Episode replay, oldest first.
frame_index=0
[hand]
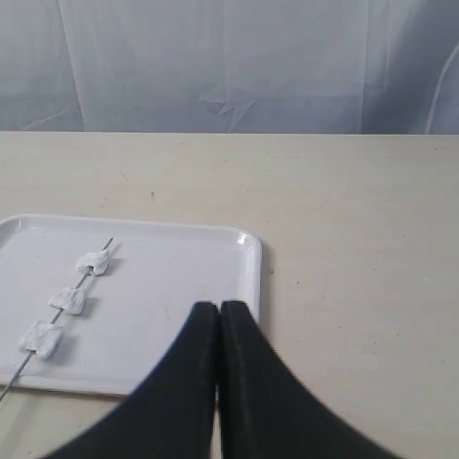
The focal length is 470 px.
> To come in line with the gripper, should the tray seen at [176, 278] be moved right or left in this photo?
Right.
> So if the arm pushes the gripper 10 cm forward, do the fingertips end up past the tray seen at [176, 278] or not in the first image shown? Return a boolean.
False
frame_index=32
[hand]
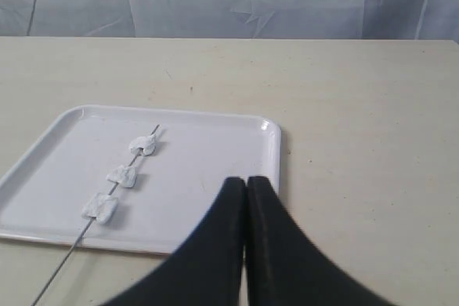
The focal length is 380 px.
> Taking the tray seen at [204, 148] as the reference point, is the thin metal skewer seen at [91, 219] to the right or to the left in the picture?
Left.
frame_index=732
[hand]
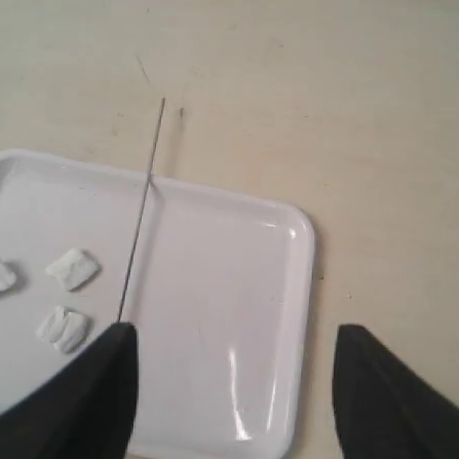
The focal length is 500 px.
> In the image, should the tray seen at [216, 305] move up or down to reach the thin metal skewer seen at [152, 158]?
Up.
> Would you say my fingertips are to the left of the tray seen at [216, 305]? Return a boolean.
False
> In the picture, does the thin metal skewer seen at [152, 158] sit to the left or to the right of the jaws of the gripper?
Left.
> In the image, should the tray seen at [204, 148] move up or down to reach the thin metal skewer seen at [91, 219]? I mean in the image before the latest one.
Down.
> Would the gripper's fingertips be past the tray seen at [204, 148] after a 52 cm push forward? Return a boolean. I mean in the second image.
True
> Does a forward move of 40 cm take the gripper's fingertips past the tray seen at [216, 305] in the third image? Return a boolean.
True
